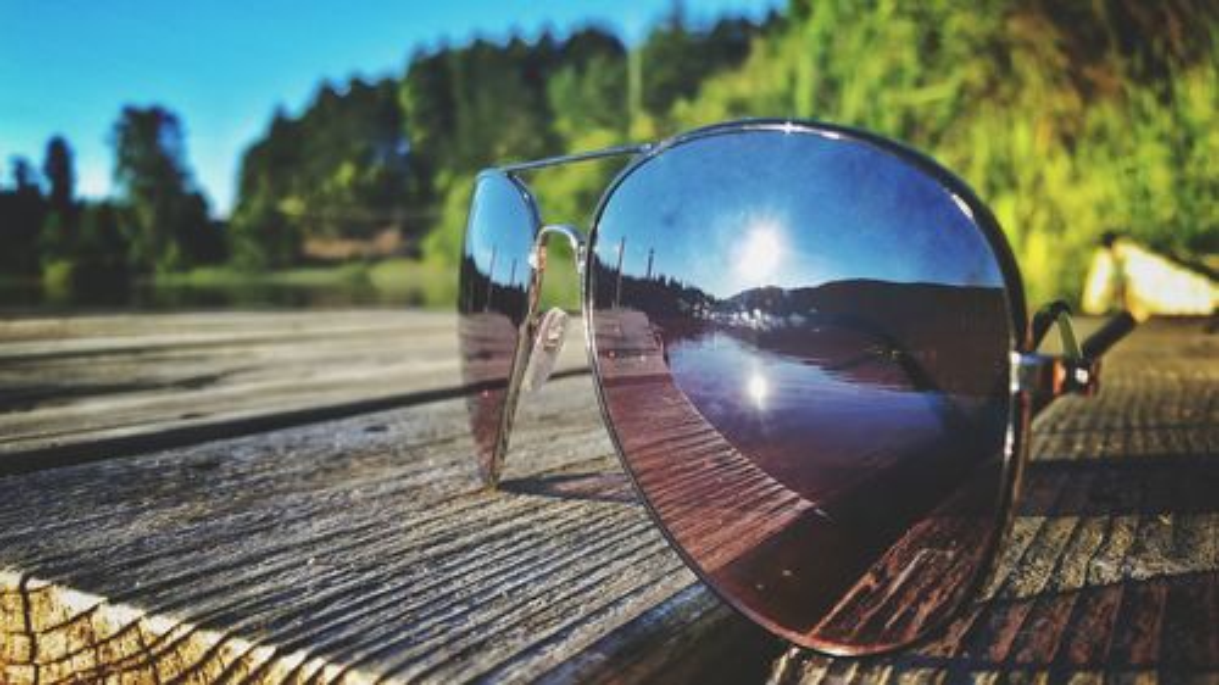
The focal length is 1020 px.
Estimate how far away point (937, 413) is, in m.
0.128
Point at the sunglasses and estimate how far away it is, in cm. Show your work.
Position in the image: (786, 364)
Endpoints: (479, 188), (1010, 496)
Apparent size = sqrt((1010 - 479)**2 + (496 - 188)**2) = 614 px
Actual size ~ 8.3 cm
Depth = focal length * actual size / apparent size = 1020 * 8.3 / 614 = 13.8 cm
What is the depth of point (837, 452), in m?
0.137
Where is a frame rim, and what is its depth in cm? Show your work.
Position in the image: (1017, 344)
Endpoints: (730, 125), (969, 598)
Apparent size = sqrt((969 - 730)**2 + (598 - 125)**2) = 530 px
Actual size ~ 5.7 cm
Depth = focal length * actual size / apparent size = 1020 * 5.7 / 530 = 11.0 cm
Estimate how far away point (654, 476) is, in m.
0.146
